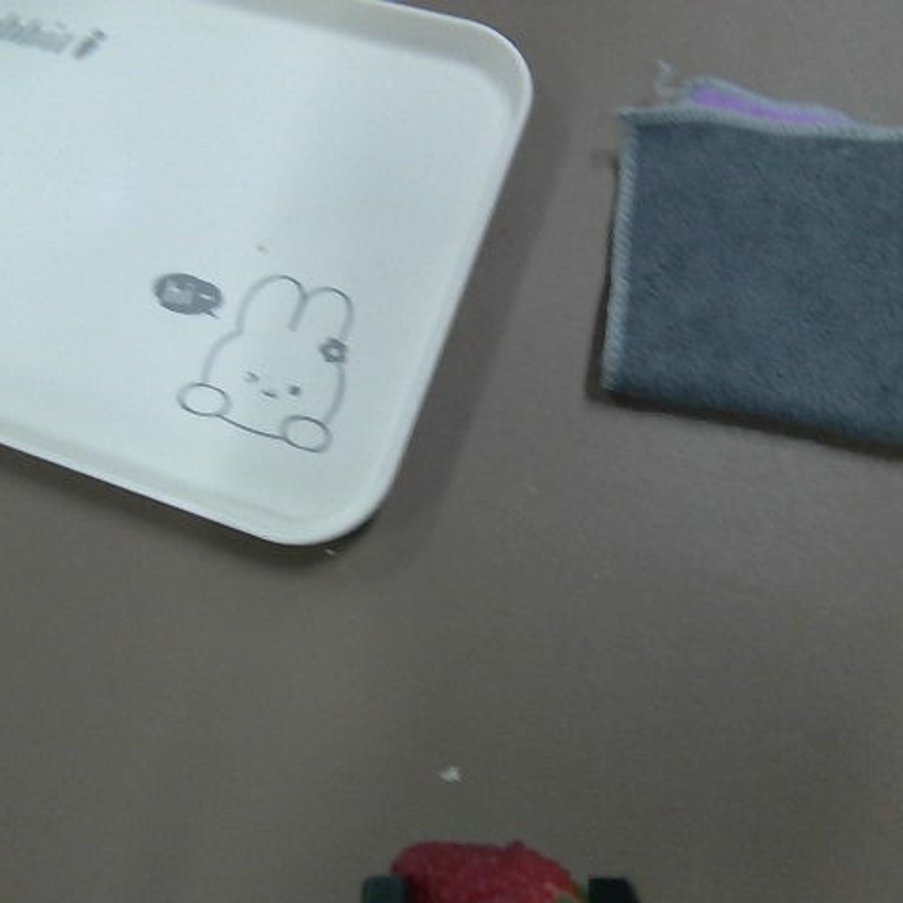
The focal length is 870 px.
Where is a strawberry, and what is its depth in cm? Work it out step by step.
Location: (443, 871)
Opposite edges: (394, 873), (568, 873)
Size in pixels = 568 − 394 = 174 px
Real size ≈ 3.0 cm
Distance = focal length × real size / size in pixels = 870 × 3.0 / 174 = 15.0 cm
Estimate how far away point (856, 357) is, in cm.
29.8
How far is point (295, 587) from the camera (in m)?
0.303
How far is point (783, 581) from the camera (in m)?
0.289
